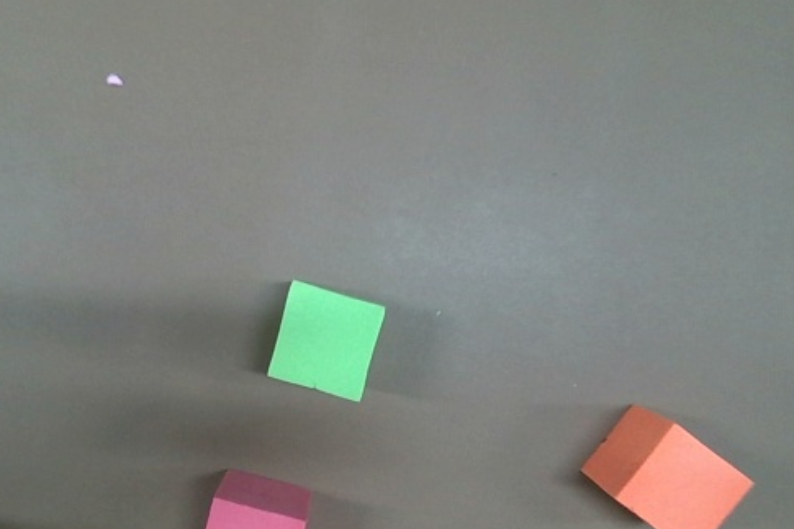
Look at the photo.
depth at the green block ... 37.7 centimeters
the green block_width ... 5.6 centimeters
